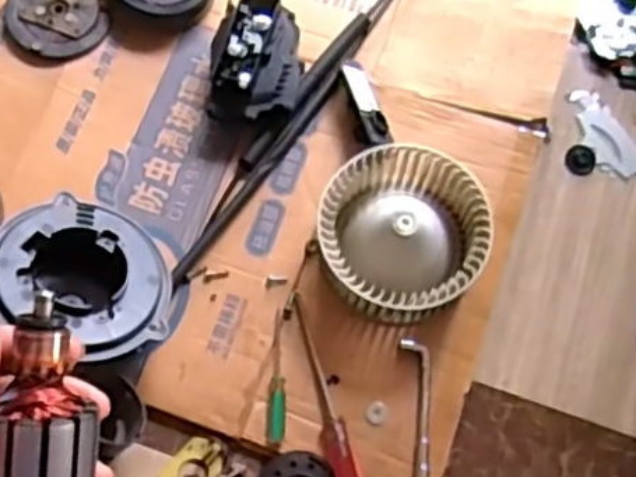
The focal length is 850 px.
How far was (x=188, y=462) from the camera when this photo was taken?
725 mm

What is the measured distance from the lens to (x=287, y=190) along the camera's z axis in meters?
0.800

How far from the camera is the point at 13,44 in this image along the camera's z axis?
828 mm

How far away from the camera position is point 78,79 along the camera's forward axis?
82.2cm

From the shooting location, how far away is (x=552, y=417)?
30.74 inches

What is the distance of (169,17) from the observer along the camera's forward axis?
2.781 ft

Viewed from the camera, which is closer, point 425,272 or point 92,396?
point 92,396

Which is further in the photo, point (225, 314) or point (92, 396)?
point (225, 314)

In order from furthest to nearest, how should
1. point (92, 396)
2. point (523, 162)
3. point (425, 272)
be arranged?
1. point (523, 162)
2. point (425, 272)
3. point (92, 396)

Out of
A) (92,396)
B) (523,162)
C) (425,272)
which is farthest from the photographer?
(523,162)

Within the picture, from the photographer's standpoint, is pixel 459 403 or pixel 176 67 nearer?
pixel 459 403

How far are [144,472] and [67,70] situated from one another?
1.286 feet

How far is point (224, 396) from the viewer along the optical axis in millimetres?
739

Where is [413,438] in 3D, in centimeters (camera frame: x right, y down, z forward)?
(8.0, 17.0, 73.5)

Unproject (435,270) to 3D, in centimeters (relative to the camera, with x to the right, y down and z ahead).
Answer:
(9.9, 2.7, 73.1)

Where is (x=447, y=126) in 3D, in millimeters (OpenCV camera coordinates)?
(123, -107, 822)

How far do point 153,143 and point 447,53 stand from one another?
0.305m

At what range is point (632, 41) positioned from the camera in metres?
0.878

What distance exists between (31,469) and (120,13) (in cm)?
62.6

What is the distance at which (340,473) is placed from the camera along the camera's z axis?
27.96 inches

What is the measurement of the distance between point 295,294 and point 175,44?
285 mm

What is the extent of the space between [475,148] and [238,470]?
365 mm

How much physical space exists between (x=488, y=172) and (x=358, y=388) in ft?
0.760
